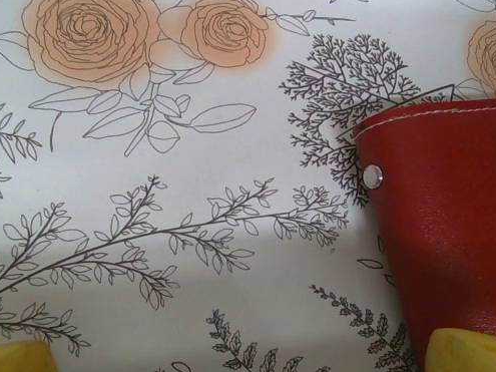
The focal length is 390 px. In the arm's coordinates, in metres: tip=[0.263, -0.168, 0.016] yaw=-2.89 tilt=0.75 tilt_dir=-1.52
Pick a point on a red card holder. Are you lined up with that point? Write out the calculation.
Red card holder: at (460, 201)
Where the gripper would land if lowered straight down: (232, 347)
Error right in the image ≈ 0.057 m
Error up in the image ≈ 0.035 m
Image right, in the arm's axes = (cos(yaw), sin(yaw)) = (cos(-2.89), sin(-2.89)) = (-0.969, -0.249)
Image up, in the arm's axes = (-sin(yaw), cos(yaw)) = (0.249, -0.969)
Move = error right × image right + error up × image up = 0.057 × (-0.969, -0.249) + 0.035 × (0.249, -0.969) = (-0.047, -0.048) m
Goal = tip + move = (0.263, -0.168) + (-0.047, -0.048) = (0.216, -0.216) m
Length of the move = √((-0.047)² + (-0.048)²) = 0.067 m
Lined up (within 0.02 m)? 0.067 ≥ 0.02, so no
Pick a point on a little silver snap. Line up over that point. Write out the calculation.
Little silver snap: at (373, 174)
Where the gripper would land if lowered straight down: (232, 347)
Error right in the image ≈ 0.037 m
Error up in the image ≈ 0.044 m
Image right, in the arm's axes = (cos(yaw), sin(yaw)) = (cos(-2.89), sin(-2.89)) = (-0.969, -0.249)
Image up, in the arm's axes = (-sin(yaw), cos(yaw)) = (0.249, -0.969)
Move = error right × image right + error up × image up = 0.037 × (-0.969, -0.249) + 0.044 × (0.249, -0.969) = (-0.025, -0.052) m
Goal = tip + move = (0.263, -0.168) + (-0.025, -0.052) = (0.238, -0.220) m
Length of the move = √((-0.025)² + (-0.052)²) = 0.058 m
Already lined up (within 0.02 m)? 0.058 ≥ 0.02, so no
